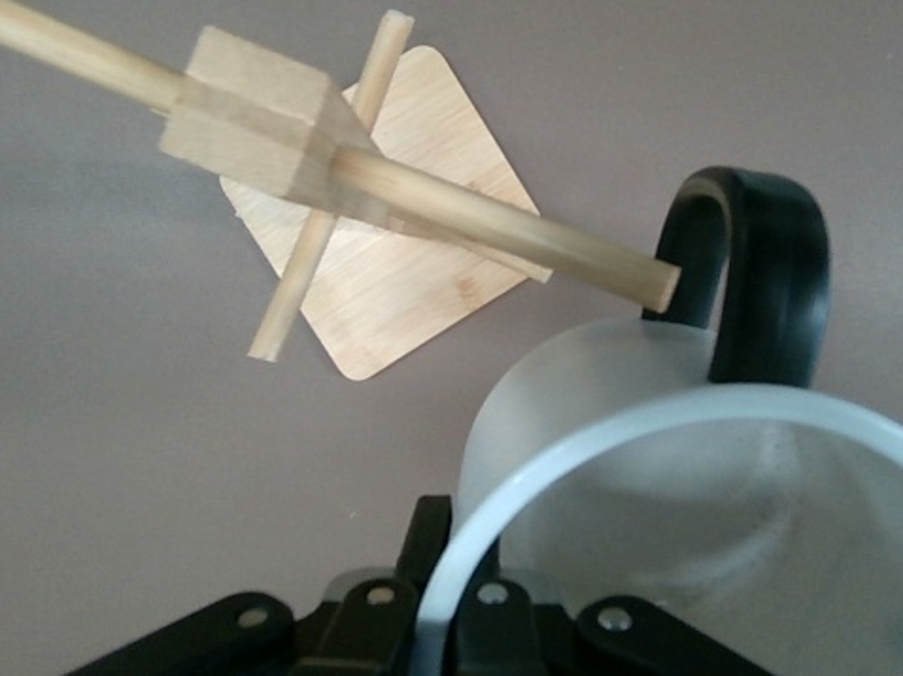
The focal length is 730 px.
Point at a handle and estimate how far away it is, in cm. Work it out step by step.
Location: (752, 223)
Edge pixels: (719, 382), (766, 174)
Size in pixels = sqrt((766 - 719)^2 + (382 - 174)^2) = 213 px
True size: about 3.5 cm
Depth = focal length * true size / size in pixels = 730 * 3.5 / 213 = 12.0 cm
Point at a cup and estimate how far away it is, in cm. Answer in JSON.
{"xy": [656, 459], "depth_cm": 18.4}
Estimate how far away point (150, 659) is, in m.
0.099
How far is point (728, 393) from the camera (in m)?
0.105
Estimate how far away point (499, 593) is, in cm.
11.8
